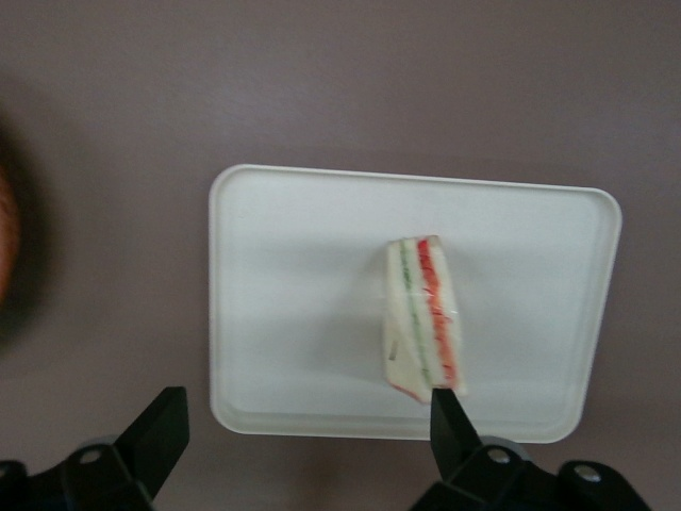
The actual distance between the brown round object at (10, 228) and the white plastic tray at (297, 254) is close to 24 cm.
